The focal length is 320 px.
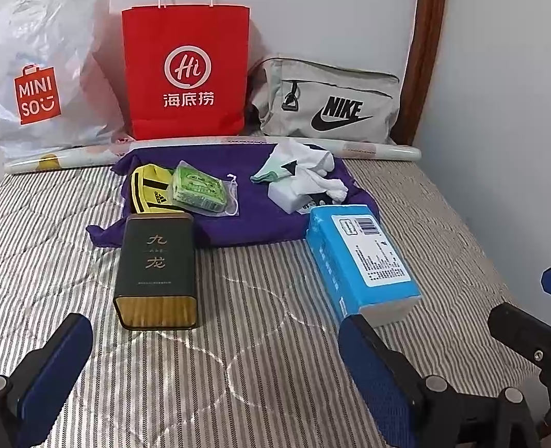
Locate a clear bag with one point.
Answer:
(200, 188)

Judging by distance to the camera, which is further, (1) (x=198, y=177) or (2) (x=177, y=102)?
(2) (x=177, y=102)

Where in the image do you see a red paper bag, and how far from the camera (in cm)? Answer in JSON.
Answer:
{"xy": [187, 72], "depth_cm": 51.5}

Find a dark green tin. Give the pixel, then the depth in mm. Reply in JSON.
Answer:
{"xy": [159, 273], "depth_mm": 283}

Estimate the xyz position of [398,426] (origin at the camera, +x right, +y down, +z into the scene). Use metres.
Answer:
(0.035, 0.053, 0.068)

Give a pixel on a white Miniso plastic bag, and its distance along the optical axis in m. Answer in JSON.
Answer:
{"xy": [45, 87], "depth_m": 0.387}

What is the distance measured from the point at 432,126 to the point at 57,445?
38.76 inches

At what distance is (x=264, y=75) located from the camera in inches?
23.51

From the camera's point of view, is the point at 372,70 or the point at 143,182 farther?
the point at 372,70

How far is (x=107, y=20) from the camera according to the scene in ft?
1.402

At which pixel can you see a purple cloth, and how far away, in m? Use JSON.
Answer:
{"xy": [251, 205], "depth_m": 0.474}

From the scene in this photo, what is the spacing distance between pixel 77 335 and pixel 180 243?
0.237 m

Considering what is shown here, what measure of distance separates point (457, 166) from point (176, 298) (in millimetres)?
749

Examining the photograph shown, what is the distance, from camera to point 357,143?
2.114ft

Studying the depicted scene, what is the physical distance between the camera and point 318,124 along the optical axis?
2.036 ft

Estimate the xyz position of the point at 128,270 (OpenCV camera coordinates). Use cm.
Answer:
(-14.0, 4.5, 27.9)

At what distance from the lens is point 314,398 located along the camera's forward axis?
0.916ft

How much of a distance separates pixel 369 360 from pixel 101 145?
55.7cm

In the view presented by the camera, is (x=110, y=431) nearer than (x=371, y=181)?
Yes

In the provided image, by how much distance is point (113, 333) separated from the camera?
0.285m

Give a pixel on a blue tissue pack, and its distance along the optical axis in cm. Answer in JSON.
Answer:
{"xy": [362, 262], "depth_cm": 34.6}

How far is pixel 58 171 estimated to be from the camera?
47.8 cm

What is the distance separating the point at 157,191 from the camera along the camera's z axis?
1.393 feet
